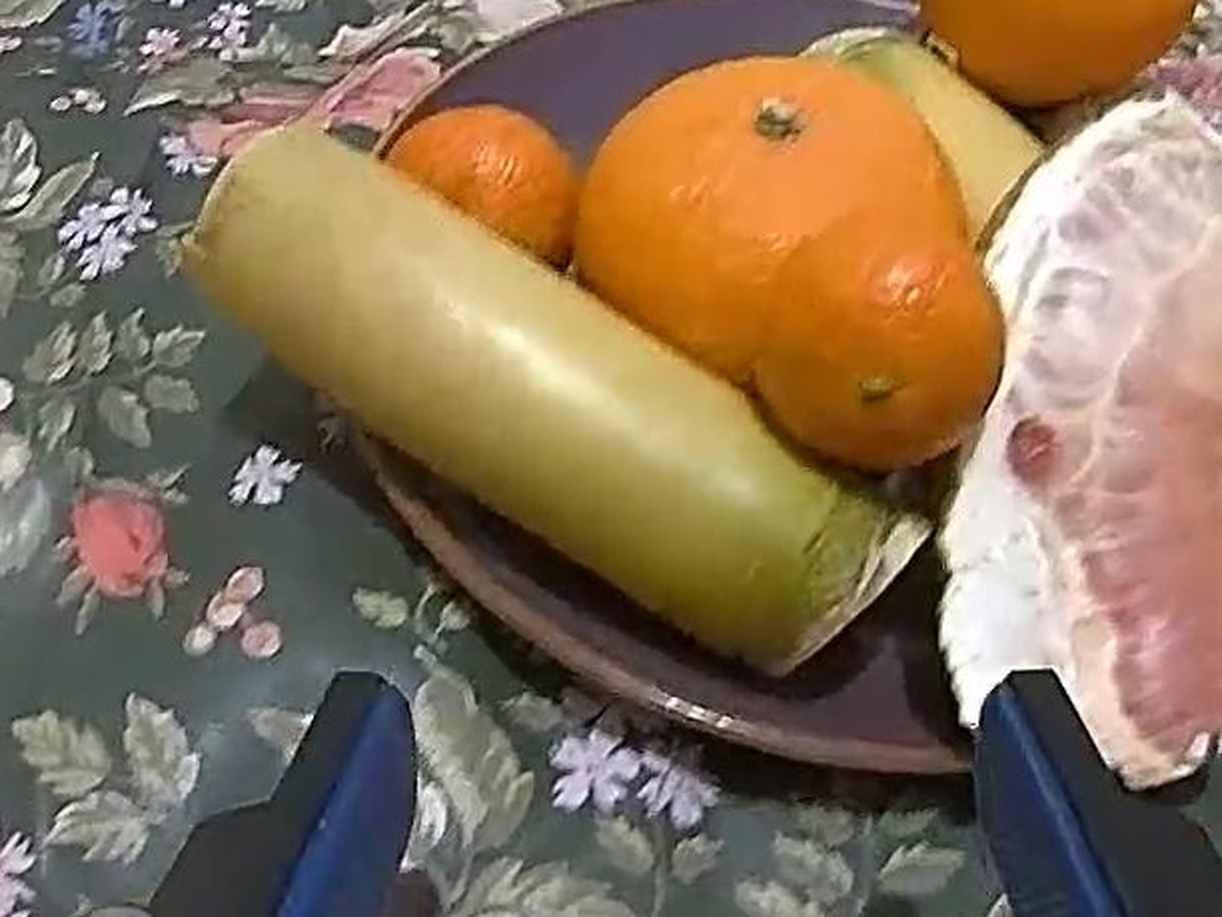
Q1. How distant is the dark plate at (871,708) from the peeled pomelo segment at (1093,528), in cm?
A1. 4.1 centimeters

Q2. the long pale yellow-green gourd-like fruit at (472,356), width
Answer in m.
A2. 0.032 meters

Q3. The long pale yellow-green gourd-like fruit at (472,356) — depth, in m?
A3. 0.166 meters

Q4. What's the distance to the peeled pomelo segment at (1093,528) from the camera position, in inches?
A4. 6.6 inches

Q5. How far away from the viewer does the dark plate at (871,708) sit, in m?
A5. 0.172 meters

